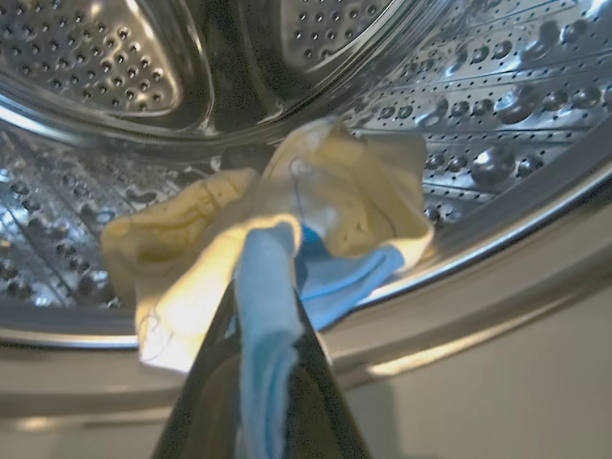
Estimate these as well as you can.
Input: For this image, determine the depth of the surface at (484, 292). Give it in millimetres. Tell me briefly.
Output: From the viewpoint of this photo, the surface at (484, 292) is 144 mm away.
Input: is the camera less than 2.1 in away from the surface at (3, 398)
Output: no
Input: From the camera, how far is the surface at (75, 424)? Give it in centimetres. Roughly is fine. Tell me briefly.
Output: The surface at (75, 424) appears at a camera distance of 11 cm.
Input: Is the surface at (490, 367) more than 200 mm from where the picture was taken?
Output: no
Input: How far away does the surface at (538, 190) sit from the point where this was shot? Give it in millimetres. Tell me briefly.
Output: The surface at (538, 190) lies at roughly 153 mm from the camera.
